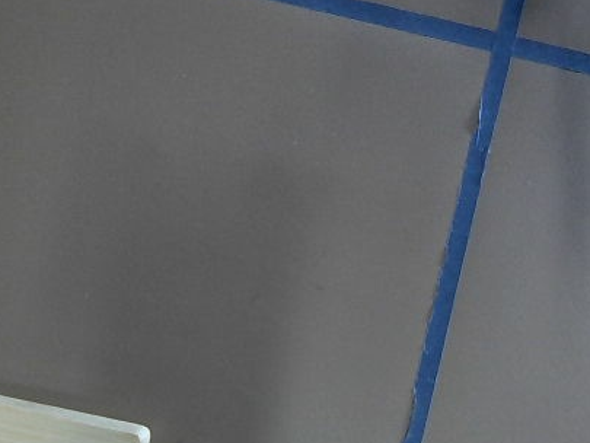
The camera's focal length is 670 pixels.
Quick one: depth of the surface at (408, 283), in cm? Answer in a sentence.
The depth is 33.6 centimetres.

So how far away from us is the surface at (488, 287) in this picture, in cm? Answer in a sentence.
The camera is 33.3 centimetres from the surface at (488, 287).

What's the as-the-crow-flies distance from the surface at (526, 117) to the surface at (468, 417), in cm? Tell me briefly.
Around 15.6 centimetres, point to point.

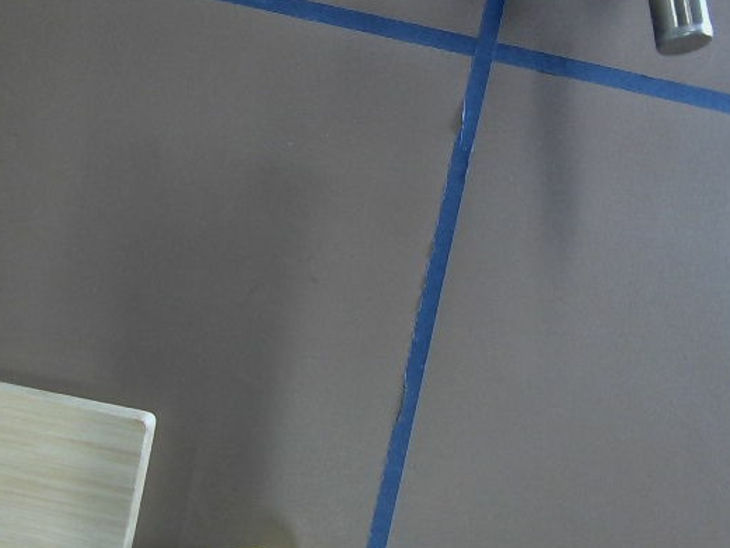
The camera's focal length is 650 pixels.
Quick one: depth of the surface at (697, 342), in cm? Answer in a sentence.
The depth is 35.5 centimetres.

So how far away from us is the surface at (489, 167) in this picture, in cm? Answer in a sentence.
The camera is 34.8 centimetres from the surface at (489, 167).

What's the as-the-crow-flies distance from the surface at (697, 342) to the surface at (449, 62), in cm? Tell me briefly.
Around 20.4 centimetres, point to point.

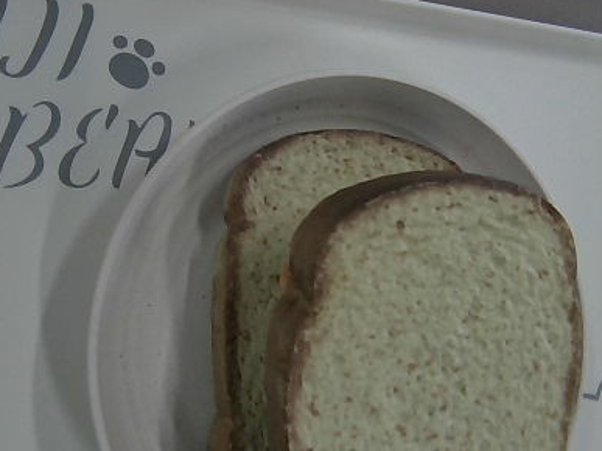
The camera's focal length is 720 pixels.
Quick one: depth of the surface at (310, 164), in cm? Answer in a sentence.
The depth is 25.8 centimetres.

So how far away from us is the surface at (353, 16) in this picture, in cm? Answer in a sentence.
The camera is 29.3 centimetres from the surface at (353, 16).

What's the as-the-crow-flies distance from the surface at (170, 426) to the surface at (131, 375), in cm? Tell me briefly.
Around 2.3 centimetres, point to point.

